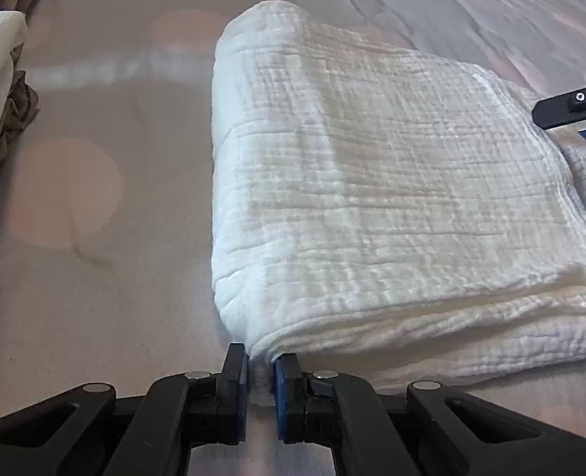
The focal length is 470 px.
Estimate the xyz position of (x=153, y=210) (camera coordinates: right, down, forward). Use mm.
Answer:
(-67, -13, 216)

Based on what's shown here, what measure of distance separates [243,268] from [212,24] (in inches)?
9.99

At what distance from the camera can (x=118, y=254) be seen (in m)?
0.197

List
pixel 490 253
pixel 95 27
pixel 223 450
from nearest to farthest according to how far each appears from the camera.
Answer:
pixel 223 450 → pixel 490 253 → pixel 95 27

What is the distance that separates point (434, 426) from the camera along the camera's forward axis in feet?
0.261

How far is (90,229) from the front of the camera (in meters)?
0.202

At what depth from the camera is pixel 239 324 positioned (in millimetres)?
154

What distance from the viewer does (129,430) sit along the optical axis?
0.075 metres

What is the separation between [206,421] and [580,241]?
21.4 cm

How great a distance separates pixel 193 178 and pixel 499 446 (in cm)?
19.8

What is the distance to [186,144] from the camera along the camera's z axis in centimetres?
24.8

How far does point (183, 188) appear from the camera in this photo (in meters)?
0.228

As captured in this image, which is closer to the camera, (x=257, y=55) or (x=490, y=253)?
(x=490, y=253)

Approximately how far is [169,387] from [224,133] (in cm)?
14.1

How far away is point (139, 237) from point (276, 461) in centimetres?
11.6

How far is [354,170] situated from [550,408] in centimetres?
14.4

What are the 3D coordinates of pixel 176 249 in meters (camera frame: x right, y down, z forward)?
(-0.052, 0.005, 0.205)

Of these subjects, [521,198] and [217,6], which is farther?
[217,6]

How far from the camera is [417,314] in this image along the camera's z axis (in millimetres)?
166

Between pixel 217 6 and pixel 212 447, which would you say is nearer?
pixel 212 447

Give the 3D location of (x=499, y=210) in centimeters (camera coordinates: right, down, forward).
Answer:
(10.4, -1.4, 21.9)

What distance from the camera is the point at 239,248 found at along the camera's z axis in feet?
0.557

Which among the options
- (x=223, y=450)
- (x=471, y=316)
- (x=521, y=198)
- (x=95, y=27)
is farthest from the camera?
(x=95, y=27)
